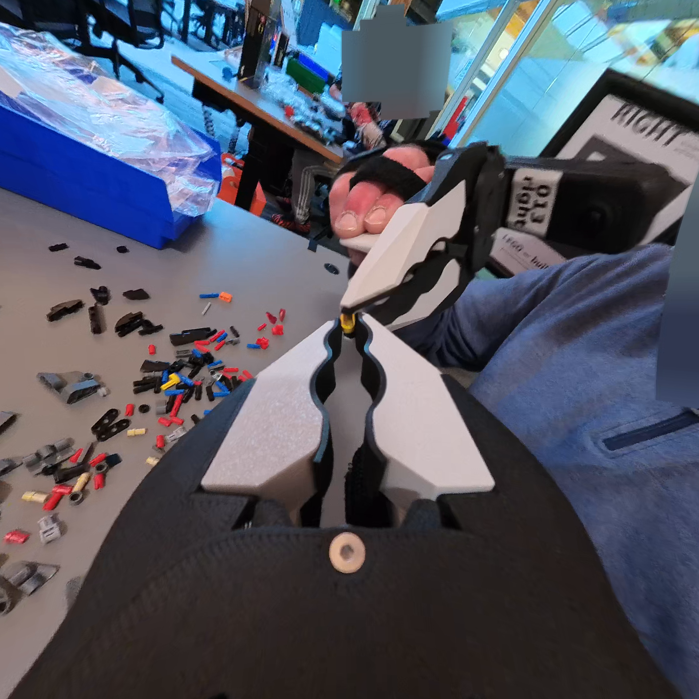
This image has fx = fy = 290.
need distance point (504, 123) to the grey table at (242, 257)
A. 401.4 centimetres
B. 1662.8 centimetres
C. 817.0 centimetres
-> A
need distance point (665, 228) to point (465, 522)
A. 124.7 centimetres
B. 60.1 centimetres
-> B
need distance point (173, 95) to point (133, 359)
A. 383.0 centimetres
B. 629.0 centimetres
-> A
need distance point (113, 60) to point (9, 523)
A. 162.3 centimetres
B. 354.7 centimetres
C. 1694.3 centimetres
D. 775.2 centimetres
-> B
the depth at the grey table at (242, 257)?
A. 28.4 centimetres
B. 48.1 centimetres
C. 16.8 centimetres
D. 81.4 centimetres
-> B
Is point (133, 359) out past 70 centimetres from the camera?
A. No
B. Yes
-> A
